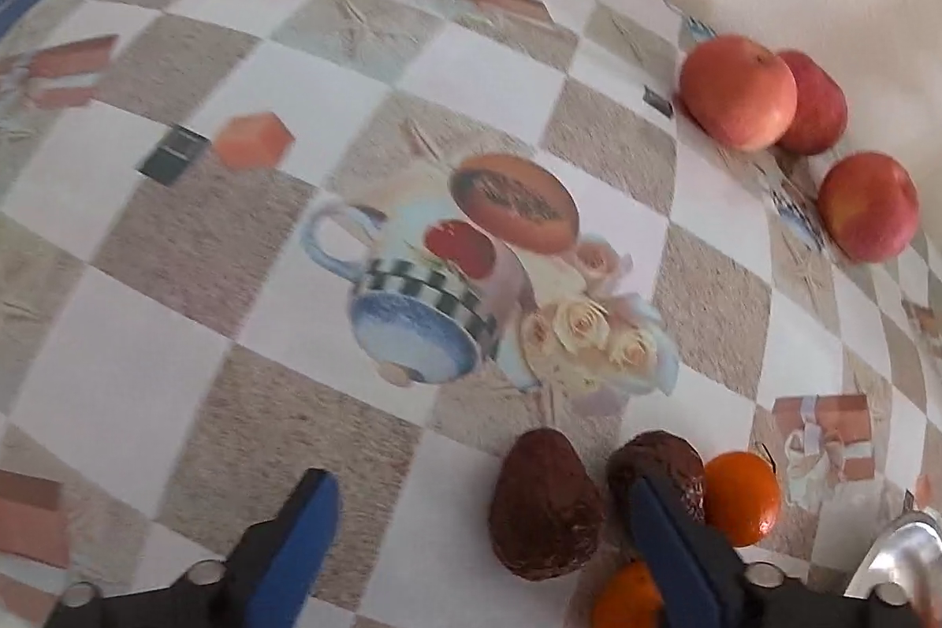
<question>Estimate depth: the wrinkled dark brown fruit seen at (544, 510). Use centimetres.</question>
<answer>11.8 cm.</answer>
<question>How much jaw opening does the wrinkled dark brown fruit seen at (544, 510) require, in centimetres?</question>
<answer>3.0 cm.</answer>
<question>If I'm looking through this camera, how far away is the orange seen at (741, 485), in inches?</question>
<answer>5.4 in.</answer>
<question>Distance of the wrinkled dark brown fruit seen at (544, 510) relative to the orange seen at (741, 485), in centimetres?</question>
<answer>7.2 cm.</answer>
